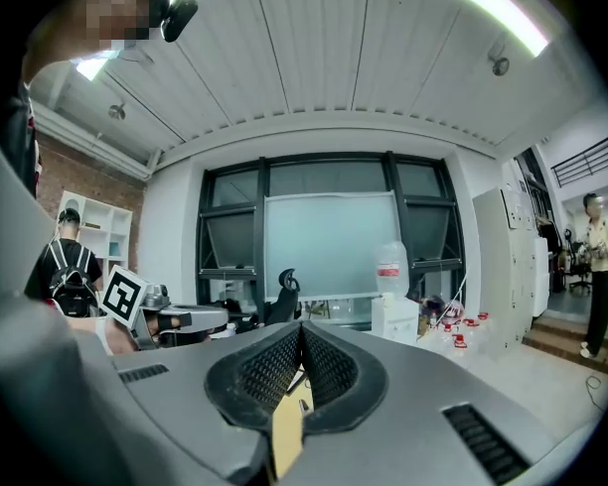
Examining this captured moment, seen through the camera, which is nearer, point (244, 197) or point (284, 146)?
point (284, 146)

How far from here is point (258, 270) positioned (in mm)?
1604

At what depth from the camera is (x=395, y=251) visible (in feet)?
3.347

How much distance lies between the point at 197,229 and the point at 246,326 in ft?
4.457

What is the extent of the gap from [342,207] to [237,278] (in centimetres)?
144.5

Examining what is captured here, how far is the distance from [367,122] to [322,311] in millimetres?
2232

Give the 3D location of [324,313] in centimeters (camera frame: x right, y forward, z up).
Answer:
(23.8, 165.8, -83.7)

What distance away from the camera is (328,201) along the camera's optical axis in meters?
1.684

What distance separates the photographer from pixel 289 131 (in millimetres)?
1455

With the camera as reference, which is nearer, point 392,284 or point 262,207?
point 392,284

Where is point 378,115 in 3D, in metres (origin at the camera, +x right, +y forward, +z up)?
(0.835, 1.321, 1.469)

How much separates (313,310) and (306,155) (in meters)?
1.914

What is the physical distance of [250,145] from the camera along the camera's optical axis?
1538mm

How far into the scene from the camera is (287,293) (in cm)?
116.5

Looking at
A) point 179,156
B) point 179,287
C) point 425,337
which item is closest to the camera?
point 425,337

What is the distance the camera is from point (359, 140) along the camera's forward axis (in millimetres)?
1496

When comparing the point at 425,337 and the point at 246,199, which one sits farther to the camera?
the point at 246,199

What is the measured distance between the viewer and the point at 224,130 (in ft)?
4.895

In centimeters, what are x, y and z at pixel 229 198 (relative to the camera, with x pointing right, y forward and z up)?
(-101.9, 192.5, 61.3)

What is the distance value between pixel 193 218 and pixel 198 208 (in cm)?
17.5

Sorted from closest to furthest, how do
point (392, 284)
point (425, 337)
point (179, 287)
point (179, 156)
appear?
point (392, 284) < point (425, 337) < point (179, 287) < point (179, 156)

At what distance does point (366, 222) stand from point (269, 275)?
1.249 metres

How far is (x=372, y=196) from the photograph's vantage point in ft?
5.408
